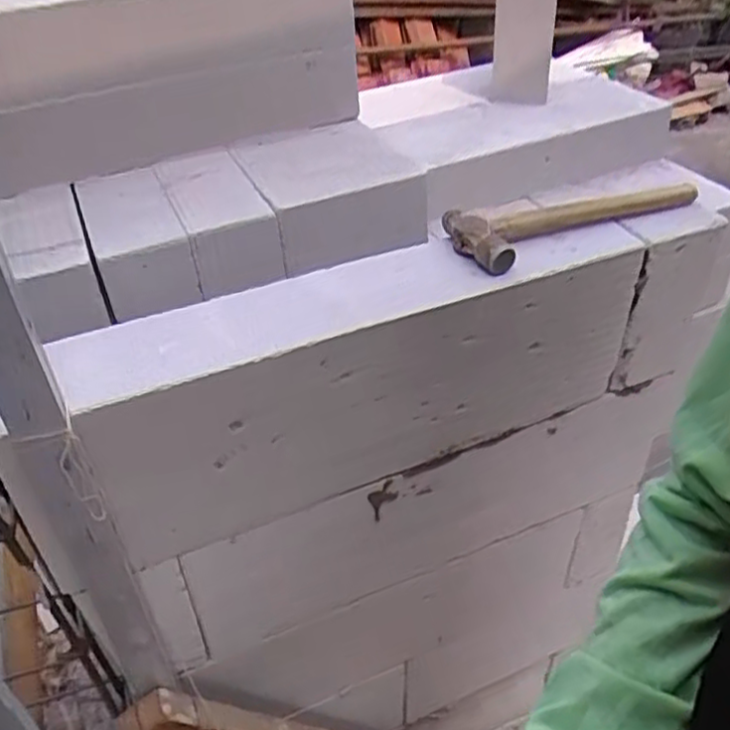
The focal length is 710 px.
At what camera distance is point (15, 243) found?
73.1 centimetres

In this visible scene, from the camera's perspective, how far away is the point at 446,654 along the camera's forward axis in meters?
1.025

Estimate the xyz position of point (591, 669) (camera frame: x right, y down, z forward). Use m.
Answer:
(0.126, 0.169, 0.395)

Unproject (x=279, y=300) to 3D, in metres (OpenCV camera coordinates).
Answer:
(-0.073, -0.055, 0.608)

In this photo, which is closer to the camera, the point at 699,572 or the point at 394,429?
the point at 699,572

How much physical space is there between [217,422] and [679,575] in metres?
0.355

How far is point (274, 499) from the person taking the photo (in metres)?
0.664

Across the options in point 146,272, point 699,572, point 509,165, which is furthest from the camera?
point 509,165

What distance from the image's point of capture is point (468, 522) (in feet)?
2.767

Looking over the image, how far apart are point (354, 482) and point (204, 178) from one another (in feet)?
1.348

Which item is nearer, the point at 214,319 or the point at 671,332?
the point at 214,319

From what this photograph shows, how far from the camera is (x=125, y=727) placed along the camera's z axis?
0.678 m

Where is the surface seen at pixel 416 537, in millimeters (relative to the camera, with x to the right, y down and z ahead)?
(59, 199, 816)

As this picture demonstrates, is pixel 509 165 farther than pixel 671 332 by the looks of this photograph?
Yes

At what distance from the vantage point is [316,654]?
0.872m

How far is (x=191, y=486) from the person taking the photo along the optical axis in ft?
2.001

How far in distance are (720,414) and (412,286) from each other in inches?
11.89

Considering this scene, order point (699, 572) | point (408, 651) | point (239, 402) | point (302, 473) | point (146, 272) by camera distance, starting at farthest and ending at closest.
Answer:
1. point (408, 651)
2. point (146, 272)
3. point (302, 473)
4. point (239, 402)
5. point (699, 572)

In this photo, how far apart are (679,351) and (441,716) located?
2.390 feet

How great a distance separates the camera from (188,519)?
0.634 metres

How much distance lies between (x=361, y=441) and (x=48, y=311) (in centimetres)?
34.5

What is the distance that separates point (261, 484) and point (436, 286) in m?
0.238

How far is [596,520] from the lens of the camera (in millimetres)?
987
